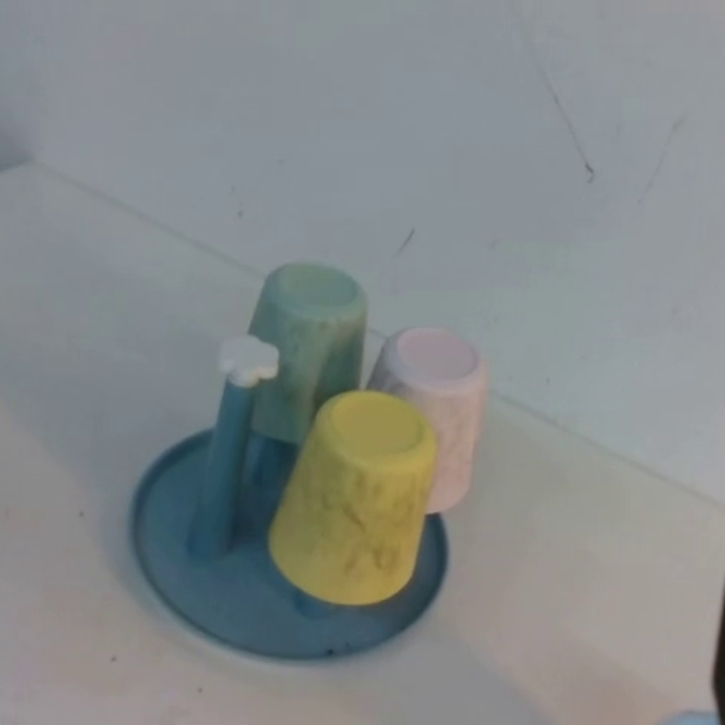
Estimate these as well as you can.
**In the real world, how wide is the yellow cup at x=349, y=520? Measure in cm.**
6.6

**If you measured the yellow cup at x=349, y=520 with a tape, what would you get along its longest side? Measure in cm.**
10.2

**Estimate how far from the lens the yellow cup at x=349, y=520 is. Measure in cm.**
41.8

